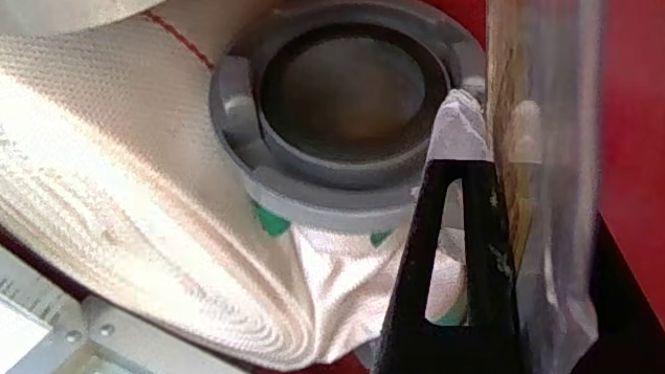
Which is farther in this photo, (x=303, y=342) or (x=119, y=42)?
(x=303, y=342)

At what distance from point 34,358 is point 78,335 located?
2.6 centimetres

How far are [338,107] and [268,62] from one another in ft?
0.10

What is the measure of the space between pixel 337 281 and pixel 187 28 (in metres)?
0.13

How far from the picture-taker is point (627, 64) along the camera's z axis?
0.23 meters

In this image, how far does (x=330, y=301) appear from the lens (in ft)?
1.05

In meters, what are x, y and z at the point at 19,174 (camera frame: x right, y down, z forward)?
(-0.122, -0.006, 0.290)

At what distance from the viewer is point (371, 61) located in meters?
0.25

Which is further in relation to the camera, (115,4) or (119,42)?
(119,42)

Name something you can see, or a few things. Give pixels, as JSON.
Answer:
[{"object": "white rolled hose", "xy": [58, 162]}]

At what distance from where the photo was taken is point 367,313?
0.37m

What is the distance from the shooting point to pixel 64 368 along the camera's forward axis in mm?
434

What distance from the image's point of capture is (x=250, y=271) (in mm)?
298

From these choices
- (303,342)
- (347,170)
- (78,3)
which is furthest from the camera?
(303,342)

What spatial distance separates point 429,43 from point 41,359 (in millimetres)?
318

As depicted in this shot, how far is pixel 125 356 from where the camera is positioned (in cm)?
43.2

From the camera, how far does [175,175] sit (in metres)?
0.25

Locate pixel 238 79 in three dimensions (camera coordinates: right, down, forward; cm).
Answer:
(-3.2, -3.7, 23.9)
